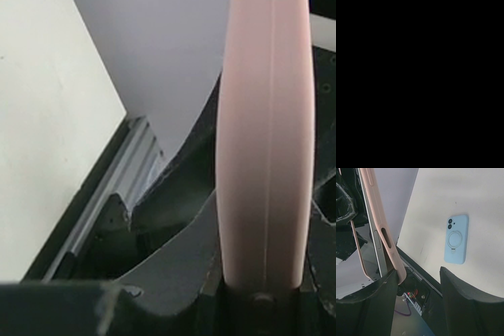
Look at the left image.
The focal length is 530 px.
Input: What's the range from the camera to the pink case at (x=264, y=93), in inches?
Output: Approx. 2.6 in.
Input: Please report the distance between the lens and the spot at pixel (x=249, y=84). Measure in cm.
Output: Approx. 6.6 cm.
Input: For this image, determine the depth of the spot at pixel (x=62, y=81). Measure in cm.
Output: Approx. 70.2 cm.
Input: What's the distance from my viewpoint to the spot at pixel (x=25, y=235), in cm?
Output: Approx. 57.3 cm.
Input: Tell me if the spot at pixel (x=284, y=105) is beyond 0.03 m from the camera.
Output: Yes.
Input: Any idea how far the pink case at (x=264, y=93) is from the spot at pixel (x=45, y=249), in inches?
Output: Approx. 22.0 in.
